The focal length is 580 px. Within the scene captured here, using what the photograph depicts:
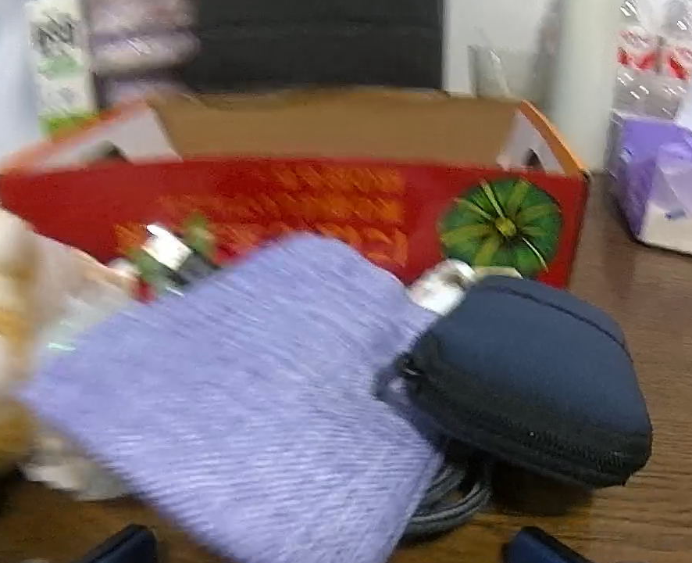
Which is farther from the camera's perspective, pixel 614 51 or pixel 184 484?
pixel 614 51

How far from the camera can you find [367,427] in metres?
0.144

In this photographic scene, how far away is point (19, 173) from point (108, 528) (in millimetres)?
223

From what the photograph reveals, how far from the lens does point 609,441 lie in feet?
0.399

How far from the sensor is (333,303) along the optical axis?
18.2 centimetres

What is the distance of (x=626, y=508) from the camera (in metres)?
0.167

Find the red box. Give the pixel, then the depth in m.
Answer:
(290, 213), 0.289 m

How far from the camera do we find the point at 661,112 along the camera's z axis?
1.854 feet

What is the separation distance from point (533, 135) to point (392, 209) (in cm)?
17.3

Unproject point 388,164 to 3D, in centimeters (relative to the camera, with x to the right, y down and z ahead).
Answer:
(2.0, -5.6, 27.1)

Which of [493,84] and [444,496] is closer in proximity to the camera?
[444,496]

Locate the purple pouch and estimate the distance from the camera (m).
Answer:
(246, 399), 0.137 m

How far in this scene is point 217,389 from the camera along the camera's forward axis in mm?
137

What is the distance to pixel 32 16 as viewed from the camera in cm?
58.6

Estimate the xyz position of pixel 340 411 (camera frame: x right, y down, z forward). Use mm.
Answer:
(-1, 33, 144)

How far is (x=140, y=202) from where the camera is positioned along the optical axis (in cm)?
29.5

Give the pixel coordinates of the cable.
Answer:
[452,495]

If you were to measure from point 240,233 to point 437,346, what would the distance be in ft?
0.579

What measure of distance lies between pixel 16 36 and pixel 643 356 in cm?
87.4

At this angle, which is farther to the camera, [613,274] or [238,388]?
[613,274]
